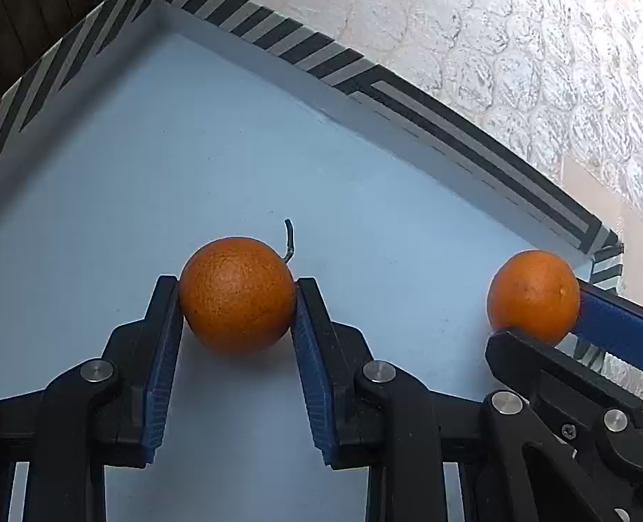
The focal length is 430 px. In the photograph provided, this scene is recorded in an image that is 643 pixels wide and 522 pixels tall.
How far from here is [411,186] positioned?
0.561ft

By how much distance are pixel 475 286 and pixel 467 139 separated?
5.7 centimetres

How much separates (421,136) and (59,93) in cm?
13.7

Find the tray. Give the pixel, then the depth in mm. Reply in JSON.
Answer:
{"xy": [72, 237], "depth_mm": 133}

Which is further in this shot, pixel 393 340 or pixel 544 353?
pixel 393 340

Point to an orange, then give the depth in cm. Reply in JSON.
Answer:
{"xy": [238, 294], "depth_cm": 10.3}

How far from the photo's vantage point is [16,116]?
0.112 meters

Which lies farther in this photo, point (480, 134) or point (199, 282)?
point (480, 134)

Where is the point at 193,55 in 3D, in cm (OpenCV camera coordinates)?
(-5.3, -8.7, 16.2)

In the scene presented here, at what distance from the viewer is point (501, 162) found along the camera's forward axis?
14.9 centimetres

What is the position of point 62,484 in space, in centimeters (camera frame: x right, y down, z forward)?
(-3.5, 3.5, 4.9)

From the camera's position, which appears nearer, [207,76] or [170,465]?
[170,465]

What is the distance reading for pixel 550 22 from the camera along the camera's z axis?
24.1cm

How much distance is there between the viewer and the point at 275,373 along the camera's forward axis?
5.53 inches

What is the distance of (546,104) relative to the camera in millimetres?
210

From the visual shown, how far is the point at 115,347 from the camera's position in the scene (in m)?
0.086

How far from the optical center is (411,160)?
6.75 inches

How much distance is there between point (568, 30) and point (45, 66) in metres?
0.323

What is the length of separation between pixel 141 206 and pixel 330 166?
2.86 inches
